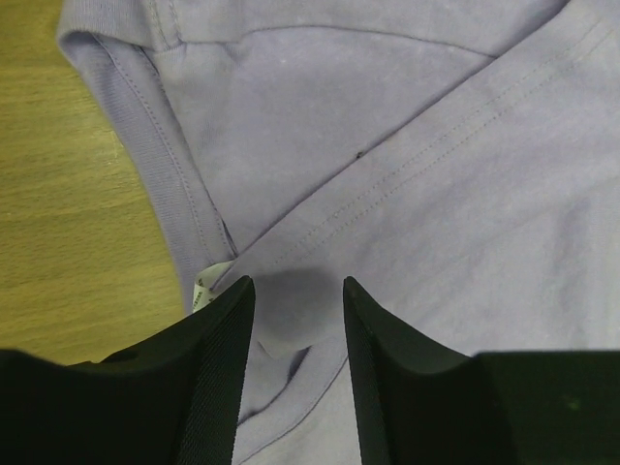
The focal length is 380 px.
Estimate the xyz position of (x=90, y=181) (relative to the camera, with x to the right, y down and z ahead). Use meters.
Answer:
(-0.087, -0.022, 0.148)

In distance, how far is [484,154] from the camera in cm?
15.7

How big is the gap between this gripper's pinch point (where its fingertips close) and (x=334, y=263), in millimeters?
22

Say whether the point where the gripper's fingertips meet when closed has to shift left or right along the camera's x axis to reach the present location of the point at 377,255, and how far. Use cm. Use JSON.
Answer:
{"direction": "right", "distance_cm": 3.4}

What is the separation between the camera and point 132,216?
154 mm

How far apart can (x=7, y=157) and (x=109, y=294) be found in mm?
65

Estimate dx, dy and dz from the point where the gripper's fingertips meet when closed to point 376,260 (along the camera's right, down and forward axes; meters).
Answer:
(0.034, -0.009, 0.016)

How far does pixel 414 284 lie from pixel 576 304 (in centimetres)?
9.3

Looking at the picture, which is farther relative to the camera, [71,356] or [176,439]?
[71,356]

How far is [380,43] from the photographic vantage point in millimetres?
146

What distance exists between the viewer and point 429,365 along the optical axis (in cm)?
3.9

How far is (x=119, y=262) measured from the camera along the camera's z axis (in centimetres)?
15.8

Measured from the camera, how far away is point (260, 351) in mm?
174

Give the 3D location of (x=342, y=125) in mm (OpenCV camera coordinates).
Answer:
(12, -45, 151)

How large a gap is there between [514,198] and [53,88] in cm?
18.8

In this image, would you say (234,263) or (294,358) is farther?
(294,358)

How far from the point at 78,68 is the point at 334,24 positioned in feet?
0.303

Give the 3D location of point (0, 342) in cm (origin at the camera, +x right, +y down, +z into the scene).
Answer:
(-13.4, 4.5, 16.1)

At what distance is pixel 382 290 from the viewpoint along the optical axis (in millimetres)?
171

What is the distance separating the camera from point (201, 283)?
15.6 centimetres

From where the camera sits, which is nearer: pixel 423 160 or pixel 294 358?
pixel 423 160

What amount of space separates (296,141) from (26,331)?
14.1cm

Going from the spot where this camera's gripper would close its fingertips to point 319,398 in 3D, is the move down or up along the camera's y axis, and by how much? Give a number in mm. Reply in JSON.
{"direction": "down", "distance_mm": 60}

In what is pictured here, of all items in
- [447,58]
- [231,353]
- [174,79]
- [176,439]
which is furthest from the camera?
[447,58]

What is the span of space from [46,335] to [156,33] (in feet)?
0.437

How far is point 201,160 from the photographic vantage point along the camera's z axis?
14.5 cm

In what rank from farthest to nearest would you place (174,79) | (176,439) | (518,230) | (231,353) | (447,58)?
(518,230), (447,58), (174,79), (231,353), (176,439)
